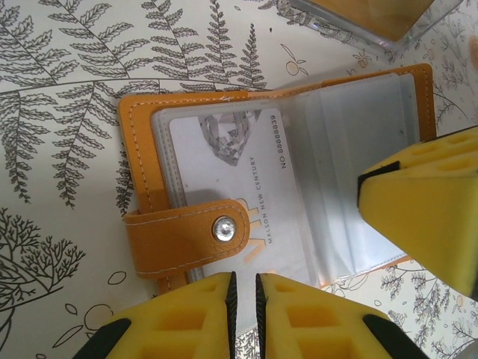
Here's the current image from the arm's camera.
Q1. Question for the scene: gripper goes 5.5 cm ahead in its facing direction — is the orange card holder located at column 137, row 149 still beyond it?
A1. no

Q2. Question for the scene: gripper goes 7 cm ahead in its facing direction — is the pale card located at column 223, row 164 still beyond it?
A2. no

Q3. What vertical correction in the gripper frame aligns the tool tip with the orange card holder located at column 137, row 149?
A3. Go 36 mm up.

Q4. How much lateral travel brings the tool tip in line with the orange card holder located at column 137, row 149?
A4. That's 39 mm to the left.

